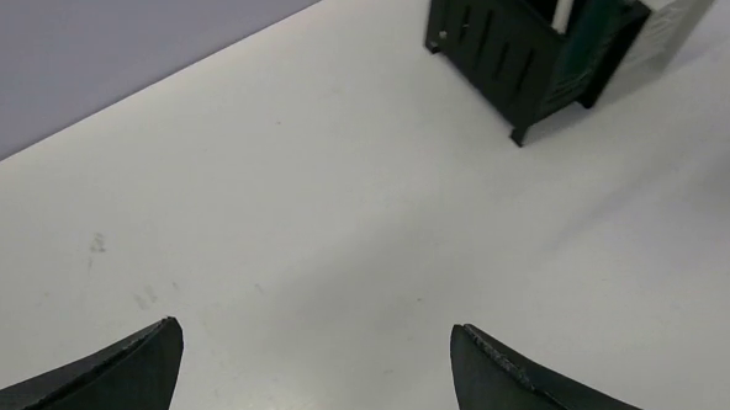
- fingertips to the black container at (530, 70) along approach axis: 371mm
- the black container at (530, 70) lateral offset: 193mm to the right
